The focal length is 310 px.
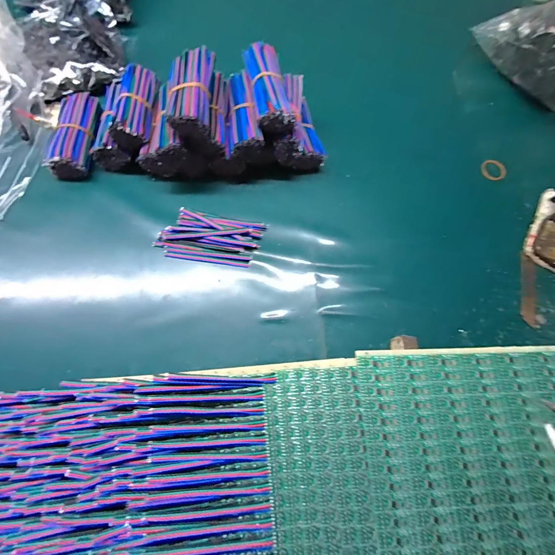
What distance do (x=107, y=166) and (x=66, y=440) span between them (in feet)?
0.982

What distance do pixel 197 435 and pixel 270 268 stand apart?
0.185 m

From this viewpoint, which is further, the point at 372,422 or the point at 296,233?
the point at 296,233

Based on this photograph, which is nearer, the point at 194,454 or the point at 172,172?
the point at 194,454

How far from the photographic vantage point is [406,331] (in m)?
0.352

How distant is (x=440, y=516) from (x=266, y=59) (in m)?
0.464

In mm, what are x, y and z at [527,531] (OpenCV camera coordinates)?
(198, 202, 246)

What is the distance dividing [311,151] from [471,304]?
0.271 m

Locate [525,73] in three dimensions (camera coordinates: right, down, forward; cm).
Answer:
(38.1, -31.3, 47.6)

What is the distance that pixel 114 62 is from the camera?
1.411 ft

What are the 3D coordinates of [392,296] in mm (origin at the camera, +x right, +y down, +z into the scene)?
(136, 22, 365)

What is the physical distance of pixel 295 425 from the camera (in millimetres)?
271

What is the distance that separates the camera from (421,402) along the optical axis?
27.5 cm

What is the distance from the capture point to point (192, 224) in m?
0.366

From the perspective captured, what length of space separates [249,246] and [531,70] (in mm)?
508

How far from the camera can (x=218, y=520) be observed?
24.9cm

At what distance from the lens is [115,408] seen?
0.265 meters

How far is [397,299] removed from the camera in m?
0.365

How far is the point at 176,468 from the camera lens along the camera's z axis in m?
0.253

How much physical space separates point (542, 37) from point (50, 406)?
2.480 feet

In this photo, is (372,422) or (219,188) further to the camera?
(219,188)
